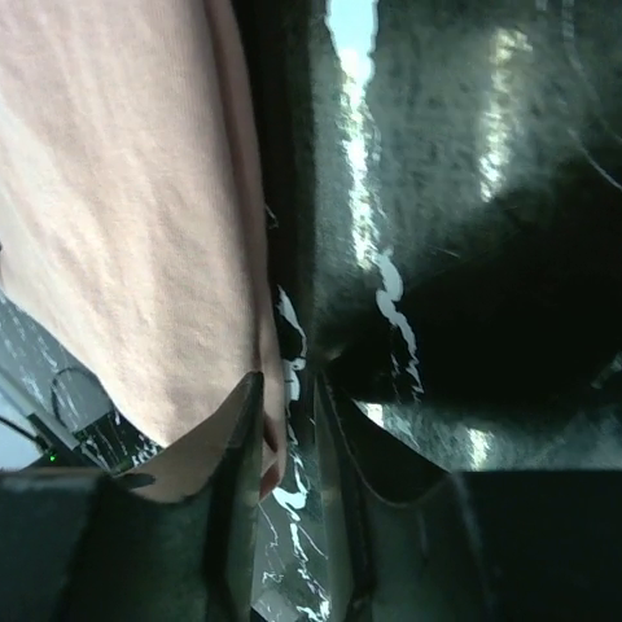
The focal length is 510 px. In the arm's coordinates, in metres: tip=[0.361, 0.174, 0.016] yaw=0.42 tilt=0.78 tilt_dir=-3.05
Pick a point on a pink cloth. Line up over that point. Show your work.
Pink cloth: pixel (95, 117)
Going straight down, the gripper lands at: (307, 367)
Gap right in the picture ≈ -0.041 m
Gap up in the picture ≈ 0.072 m
Picture right, in the arm's axes = (cos(yaw), sin(yaw)) = (cos(0.42), sin(0.42)) = (0.913, 0.408)
Picture up, in the arm's axes = (-sin(yaw), cos(yaw)) = (-0.408, 0.913)
Move = gap right × picture right + gap up × picture up = -0.041 × (0.913, 0.408) + 0.072 × (-0.408, 0.913) = (-0.067, 0.049) m
New position = tip + move = (0.361, 0.174) + (-0.067, 0.049) = (0.294, 0.223) m
Length of the move = √((-0.067)² + 0.049²) = 0.083 m
Already lined up (within 0.02 m)? 0.083 ≥ 0.02, so no
